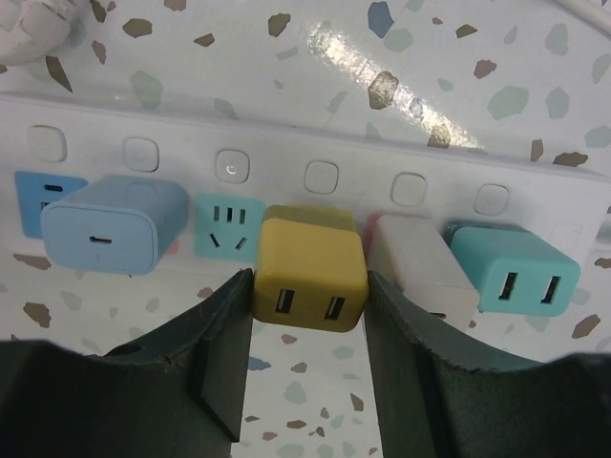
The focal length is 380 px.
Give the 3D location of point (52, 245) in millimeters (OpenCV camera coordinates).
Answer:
(-98, 4, 140)

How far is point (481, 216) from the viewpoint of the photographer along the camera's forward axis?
0.183m

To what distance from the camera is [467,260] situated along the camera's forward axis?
15.7 centimetres

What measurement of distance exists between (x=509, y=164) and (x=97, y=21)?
0.683 ft

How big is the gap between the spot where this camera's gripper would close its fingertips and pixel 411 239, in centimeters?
4.6

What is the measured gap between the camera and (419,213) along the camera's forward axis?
182mm

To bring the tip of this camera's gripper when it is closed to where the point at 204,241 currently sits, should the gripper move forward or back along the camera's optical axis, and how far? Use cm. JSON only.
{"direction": "forward", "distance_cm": 3.8}

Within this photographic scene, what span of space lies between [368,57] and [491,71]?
0.206ft

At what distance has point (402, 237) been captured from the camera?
0.159 meters

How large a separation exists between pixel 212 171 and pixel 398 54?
0.108m

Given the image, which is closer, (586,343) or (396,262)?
(396,262)

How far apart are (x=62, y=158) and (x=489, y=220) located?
0.669ft

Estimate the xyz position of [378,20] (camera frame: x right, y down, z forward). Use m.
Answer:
(0.031, -0.103, 0.179)

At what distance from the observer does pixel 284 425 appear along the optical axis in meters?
0.271

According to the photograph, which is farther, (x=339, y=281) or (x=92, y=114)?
(x=92, y=114)

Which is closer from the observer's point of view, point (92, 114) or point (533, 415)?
point (533, 415)

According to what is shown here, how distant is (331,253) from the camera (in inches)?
5.49

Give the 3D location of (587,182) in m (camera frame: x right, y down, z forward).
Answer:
(0.132, -0.025, 0.178)

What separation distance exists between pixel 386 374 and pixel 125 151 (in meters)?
0.147

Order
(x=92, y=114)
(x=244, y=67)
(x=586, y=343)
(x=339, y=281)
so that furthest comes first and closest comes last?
(x=586, y=343), (x=244, y=67), (x=92, y=114), (x=339, y=281)

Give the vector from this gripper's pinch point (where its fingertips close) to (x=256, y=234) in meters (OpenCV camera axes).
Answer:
(-0.027, -0.018, 0.036)

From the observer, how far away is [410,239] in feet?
0.513

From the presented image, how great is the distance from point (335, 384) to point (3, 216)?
0.215 meters

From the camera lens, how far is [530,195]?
0.180m

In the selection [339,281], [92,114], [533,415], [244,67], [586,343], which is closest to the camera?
[533,415]

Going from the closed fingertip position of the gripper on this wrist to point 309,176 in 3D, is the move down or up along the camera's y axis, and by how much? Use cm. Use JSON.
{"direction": "up", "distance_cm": 4.5}

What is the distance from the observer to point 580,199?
0.594 feet
